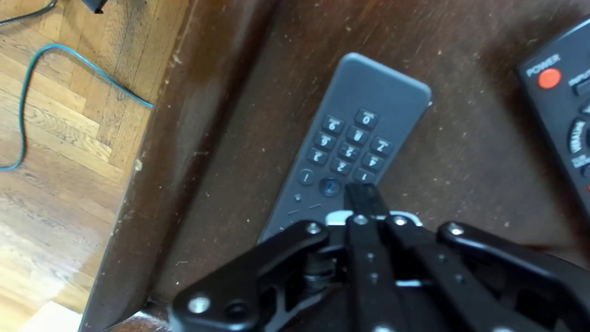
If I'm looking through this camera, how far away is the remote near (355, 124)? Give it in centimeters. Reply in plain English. It's roughly 16.5 centimetres from the lens.
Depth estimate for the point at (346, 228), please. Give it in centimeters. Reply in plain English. Roughly 12.3 centimetres from the viewpoint.
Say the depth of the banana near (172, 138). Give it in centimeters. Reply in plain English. This photo doesn't show any banana.
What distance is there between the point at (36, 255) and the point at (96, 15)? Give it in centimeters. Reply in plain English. Estimated: 88.3 centimetres.
